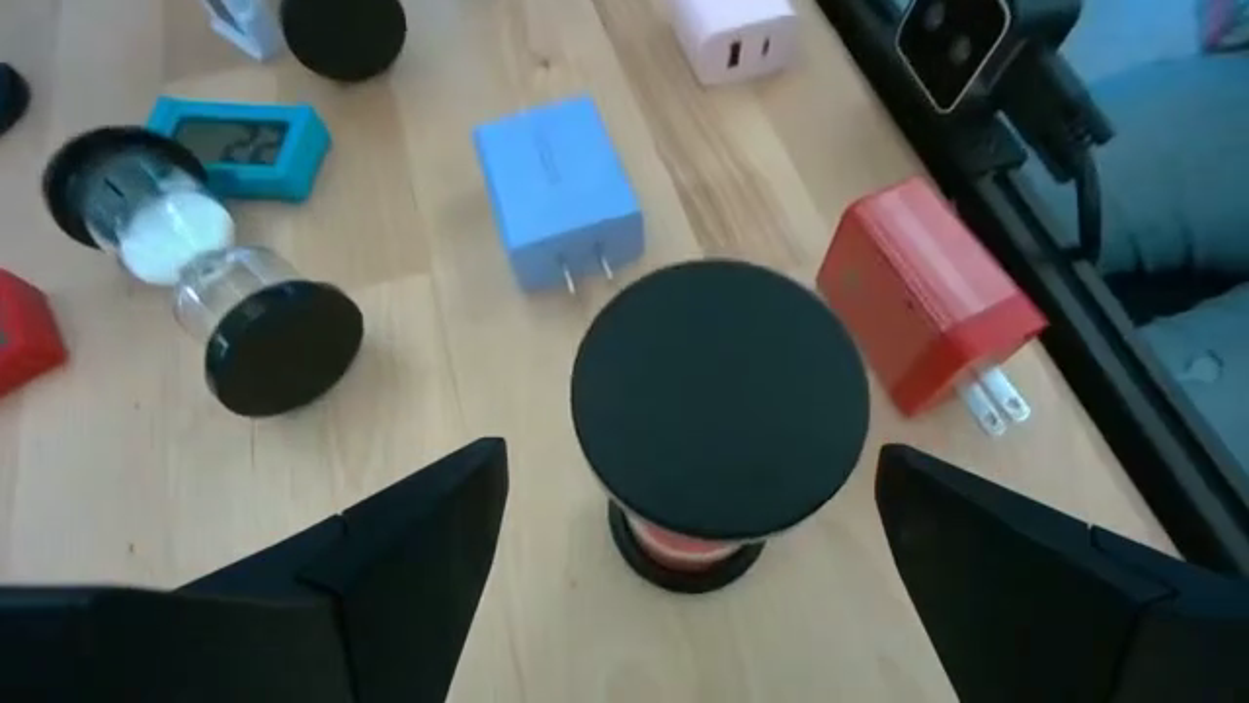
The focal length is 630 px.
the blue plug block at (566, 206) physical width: 44 mm.
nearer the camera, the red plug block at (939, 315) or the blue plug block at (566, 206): The red plug block.
